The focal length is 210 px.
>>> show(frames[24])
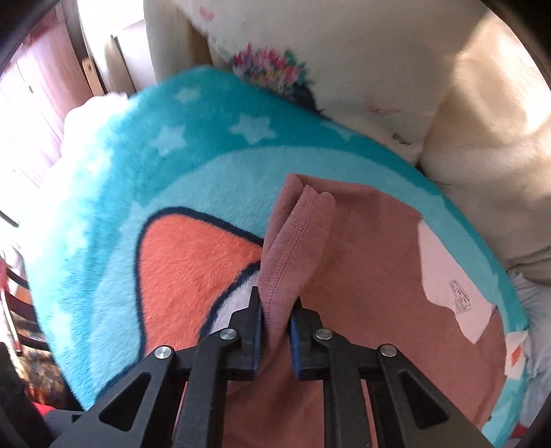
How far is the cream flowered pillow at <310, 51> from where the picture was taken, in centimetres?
18.5

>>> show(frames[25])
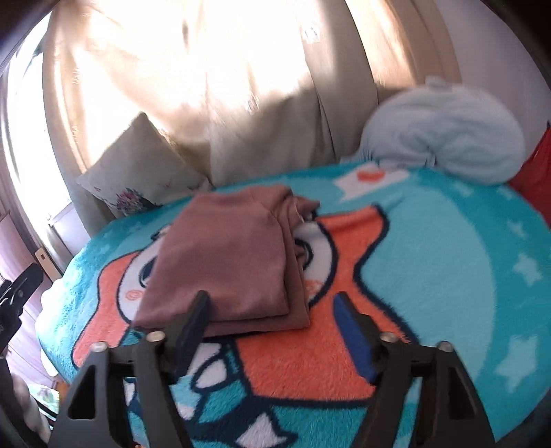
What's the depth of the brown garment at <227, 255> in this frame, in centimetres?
22.4

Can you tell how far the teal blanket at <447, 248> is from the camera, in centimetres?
17.4

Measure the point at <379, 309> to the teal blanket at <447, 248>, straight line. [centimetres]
10.9

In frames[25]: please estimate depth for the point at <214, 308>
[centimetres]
18.3

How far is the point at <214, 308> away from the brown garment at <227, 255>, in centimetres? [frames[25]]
6.1

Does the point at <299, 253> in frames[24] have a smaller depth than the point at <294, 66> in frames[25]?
Yes

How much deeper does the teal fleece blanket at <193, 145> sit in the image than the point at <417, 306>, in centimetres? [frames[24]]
7.3

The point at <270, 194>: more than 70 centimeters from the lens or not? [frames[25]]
No

